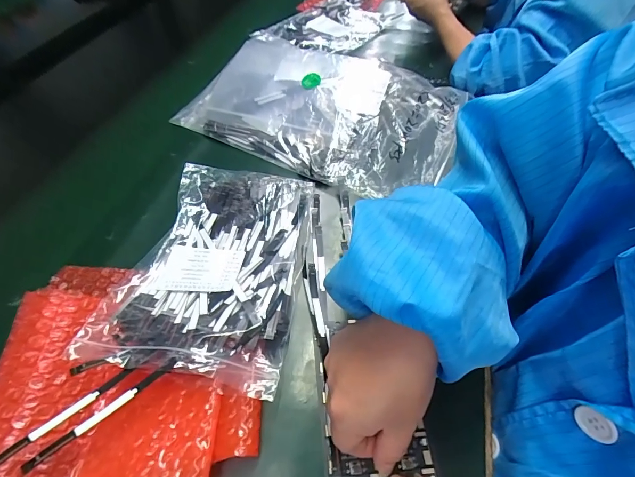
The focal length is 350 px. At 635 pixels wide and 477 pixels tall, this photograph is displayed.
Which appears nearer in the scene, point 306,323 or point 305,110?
point 306,323

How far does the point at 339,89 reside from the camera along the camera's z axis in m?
0.427

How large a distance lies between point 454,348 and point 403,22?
714mm

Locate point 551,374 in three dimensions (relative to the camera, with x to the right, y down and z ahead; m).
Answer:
(0.144, 0.084, 0.214)

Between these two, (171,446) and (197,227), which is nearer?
(171,446)

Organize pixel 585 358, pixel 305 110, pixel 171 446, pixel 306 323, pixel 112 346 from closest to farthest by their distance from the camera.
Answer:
pixel 585 358 < pixel 171 446 < pixel 112 346 < pixel 306 323 < pixel 305 110

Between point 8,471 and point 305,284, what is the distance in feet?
0.759

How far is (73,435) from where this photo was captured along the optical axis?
0.703ft

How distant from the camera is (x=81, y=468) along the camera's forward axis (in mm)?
219

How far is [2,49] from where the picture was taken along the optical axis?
1.173 meters

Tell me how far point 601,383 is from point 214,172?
1.239 ft

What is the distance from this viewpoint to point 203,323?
272 millimetres

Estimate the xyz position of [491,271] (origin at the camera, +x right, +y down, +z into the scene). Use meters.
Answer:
(0.103, 0.020, 0.206)

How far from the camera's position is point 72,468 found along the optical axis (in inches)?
8.76

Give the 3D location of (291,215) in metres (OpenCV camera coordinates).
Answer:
(-0.028, -0.024, 0.373)

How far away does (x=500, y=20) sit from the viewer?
0.646 metres

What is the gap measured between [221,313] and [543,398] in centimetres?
23.4

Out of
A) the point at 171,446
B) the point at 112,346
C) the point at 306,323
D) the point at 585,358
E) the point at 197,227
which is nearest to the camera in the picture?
the point at 585,358

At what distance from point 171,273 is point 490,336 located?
261 millimetres

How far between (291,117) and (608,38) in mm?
309

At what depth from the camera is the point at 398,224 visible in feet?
0.726

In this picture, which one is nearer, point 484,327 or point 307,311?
point 484,327

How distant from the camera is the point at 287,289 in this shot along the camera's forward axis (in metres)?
0.312
